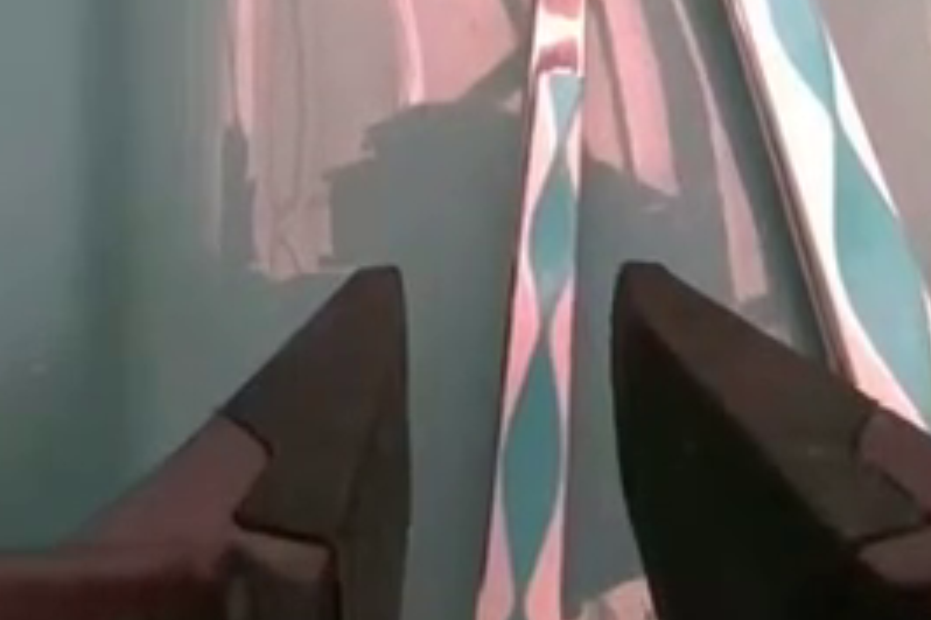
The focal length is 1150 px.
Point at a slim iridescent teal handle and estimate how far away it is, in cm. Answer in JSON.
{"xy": [859, 257], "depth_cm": 12.6}
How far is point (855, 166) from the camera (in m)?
0.127
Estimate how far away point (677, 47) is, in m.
0.134
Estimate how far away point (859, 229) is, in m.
0.126
